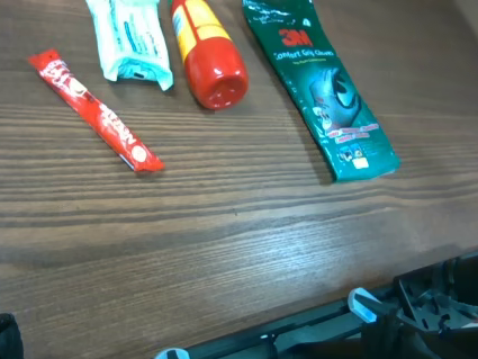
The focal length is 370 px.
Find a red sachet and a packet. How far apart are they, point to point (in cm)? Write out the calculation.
Red sachet: at (100, 117), depth ~ 33.0 cm
Packet: at (131, 38), depth ~ 35.7 cm
Offset across the image ~ 8.7 cm
Depth offset = 35.7 - 33.0 = 2.7 cm
Distance = sqrt(offset across the image**2 + depth offset**2) = sqrt(8.7**2 + 2.7**2) = 9.1 cm
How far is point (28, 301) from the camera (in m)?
0.265
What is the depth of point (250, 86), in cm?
44.8
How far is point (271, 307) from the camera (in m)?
0.340
